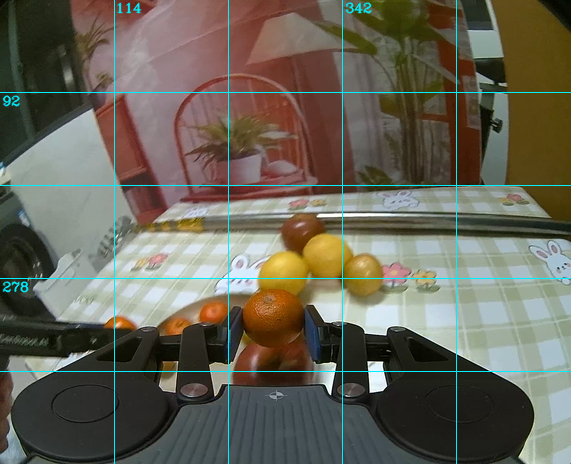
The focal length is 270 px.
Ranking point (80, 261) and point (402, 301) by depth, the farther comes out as point (80, 261).
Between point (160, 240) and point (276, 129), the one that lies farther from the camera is point (276, 129).
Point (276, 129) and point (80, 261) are 1112 millimeters apart.
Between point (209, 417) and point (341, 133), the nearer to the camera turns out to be point (209, 417).
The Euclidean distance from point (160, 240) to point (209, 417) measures 561 millimeters.
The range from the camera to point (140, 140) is 771 millimeters.
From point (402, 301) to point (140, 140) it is 891 millimeters.
